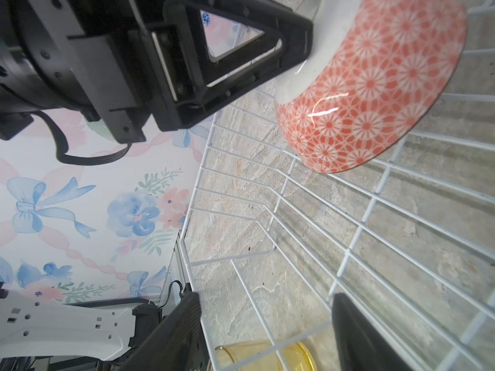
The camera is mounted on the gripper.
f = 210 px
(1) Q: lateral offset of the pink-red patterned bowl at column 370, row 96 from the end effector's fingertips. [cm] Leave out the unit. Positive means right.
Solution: 4.9
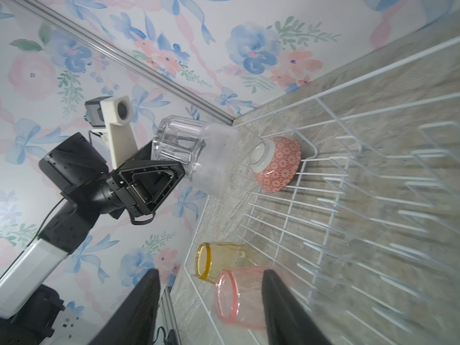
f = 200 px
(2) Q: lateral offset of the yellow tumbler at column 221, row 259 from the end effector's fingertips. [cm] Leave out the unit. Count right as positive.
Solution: 2.4
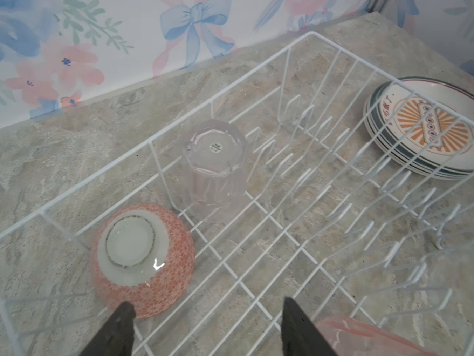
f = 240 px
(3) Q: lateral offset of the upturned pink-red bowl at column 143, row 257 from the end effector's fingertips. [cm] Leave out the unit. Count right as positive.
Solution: -5.3
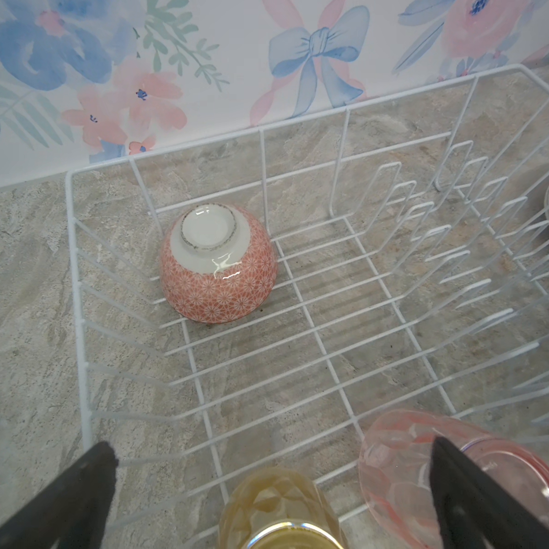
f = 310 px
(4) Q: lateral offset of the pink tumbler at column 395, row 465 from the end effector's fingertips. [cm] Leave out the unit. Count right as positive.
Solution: 7.9
